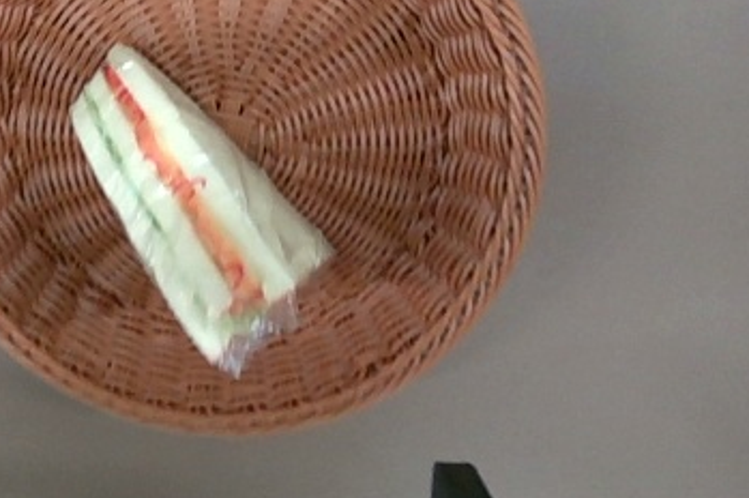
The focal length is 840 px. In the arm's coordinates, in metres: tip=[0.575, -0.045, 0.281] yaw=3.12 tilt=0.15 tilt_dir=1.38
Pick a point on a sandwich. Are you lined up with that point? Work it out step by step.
Sandwich: pixel (196, 204)
Where the gripper would land: (233, 189)
Gap right in the image: about -0.016 m
Gap up in the image: about -0.006 m
Image right, in the arm's axes = (cos(yaw), sin(yaw)) = (cos(3.12), sin(3.12)) = (-1.000, 0.022)
Image up, in the arm's axes = (-sin(yaw), cos(yaw)) = (-0.022, -1.000)
Move = gap right * image right + gap up * image up = -0.016 * (-1.000, 0.022) + (-0.006) * (-0.022, -1.000) = (0.016, 0.006) m
Target = tip + move = (0.575, -0.045) + (0.016, 0.006) = (0.591, -0.039) m
Distance to move = sqrt(0.016^2 + 0.006^2) = 0.017 m
Lined up (within 0.02 m)? 0.017 < 0.02, so yes
